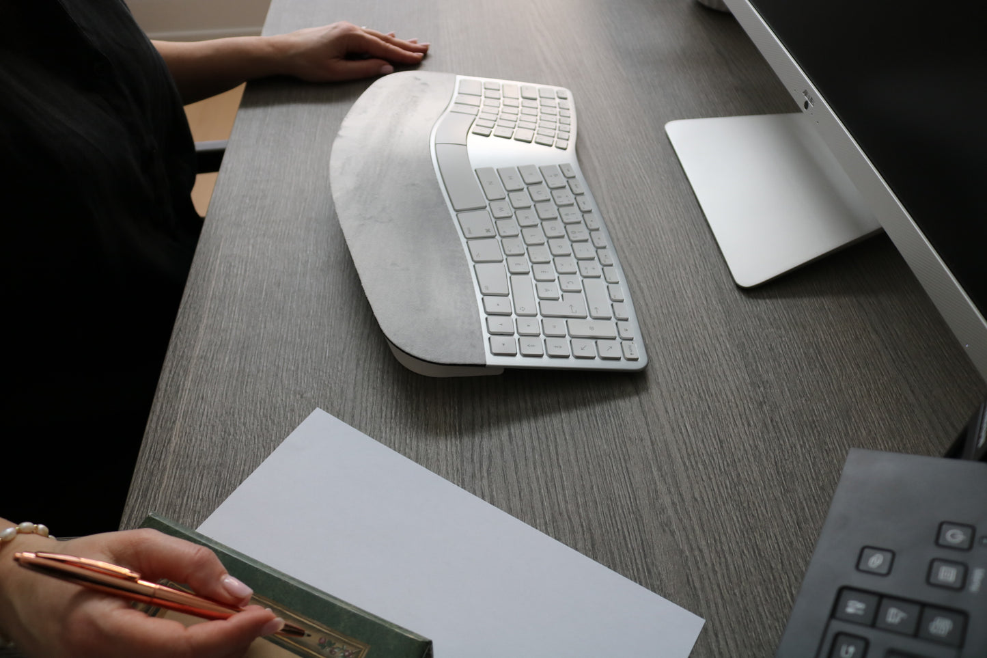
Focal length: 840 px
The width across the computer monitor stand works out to 0.22 m.
